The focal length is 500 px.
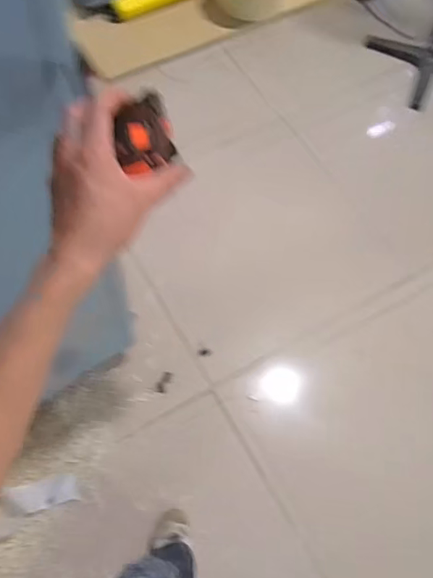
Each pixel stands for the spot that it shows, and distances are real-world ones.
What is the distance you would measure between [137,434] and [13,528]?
0.413m

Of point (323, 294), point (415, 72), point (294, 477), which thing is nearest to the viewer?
point (294, 477)

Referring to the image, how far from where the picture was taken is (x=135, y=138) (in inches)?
17.28

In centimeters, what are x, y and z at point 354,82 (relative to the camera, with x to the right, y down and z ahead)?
(57.3, -85.7, 216.2)

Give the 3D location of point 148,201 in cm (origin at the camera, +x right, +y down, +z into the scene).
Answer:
(-5.8, -7.4, 42.6)

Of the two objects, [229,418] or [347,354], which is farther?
[347,354]

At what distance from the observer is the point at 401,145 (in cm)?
212.7

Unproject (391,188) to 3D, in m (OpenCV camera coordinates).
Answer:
(0.739, -0.418, 2.175)

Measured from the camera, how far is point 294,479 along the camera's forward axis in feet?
4.800

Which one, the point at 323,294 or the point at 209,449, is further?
the point at 323,294

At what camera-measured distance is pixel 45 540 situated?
130.1 centimetres

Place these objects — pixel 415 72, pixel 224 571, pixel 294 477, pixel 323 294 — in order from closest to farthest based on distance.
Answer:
1. pixel 224 571
2. pixel 294 477
3. pixel 323 294
4. pixel 415 72

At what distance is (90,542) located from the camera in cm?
131.1

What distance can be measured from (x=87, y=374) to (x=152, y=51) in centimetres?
102.7

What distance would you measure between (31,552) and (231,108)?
1.445 m

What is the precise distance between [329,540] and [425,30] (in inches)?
83.39

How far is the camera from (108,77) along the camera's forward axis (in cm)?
58.9

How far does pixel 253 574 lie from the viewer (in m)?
1.318

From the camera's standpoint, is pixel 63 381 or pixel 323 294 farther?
pixel 323 294

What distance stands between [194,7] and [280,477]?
123.5 cm

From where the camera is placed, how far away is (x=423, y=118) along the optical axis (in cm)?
205.4

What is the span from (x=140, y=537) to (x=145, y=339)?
22.03 inches

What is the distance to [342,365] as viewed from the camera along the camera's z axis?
166.8 cm
